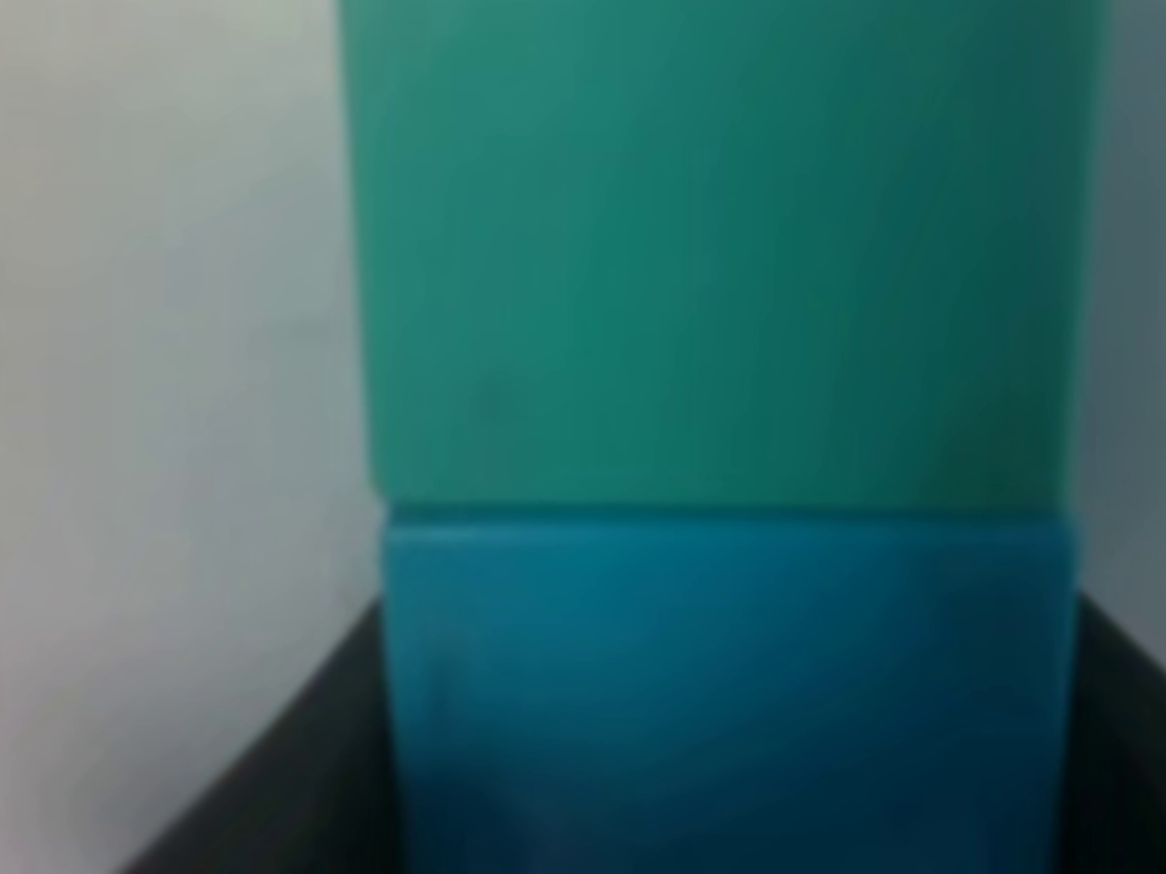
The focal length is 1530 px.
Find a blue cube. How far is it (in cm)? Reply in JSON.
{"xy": [721, 673], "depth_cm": 10.2}
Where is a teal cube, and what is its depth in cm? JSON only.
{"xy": [716, 132], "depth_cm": 9.2}
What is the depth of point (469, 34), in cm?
8.9
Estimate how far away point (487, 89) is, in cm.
9.0
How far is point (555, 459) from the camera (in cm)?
9.8
